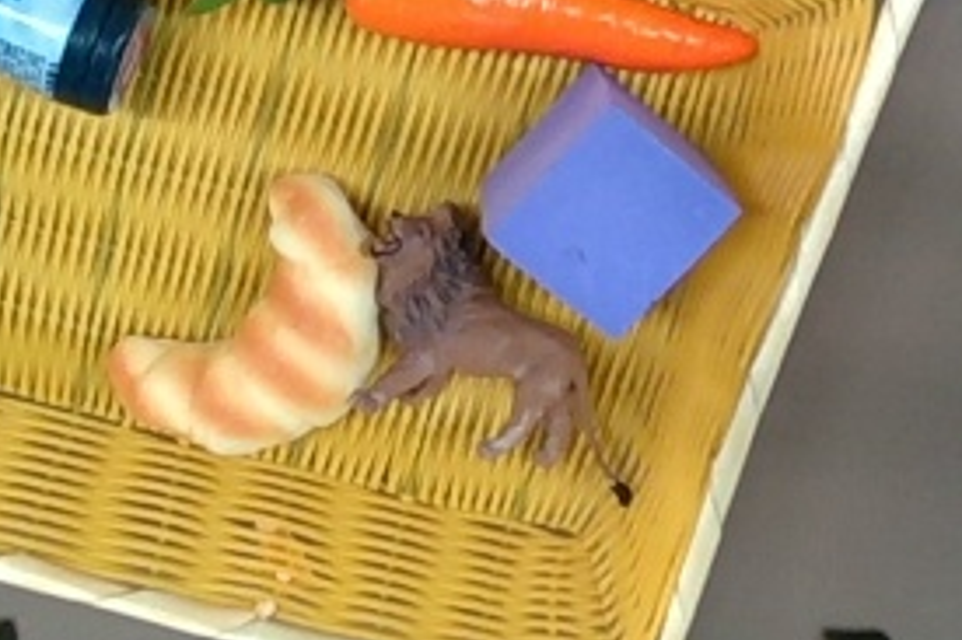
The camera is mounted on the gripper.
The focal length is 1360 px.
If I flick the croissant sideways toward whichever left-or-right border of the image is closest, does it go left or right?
Left.
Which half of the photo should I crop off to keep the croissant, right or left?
Right.
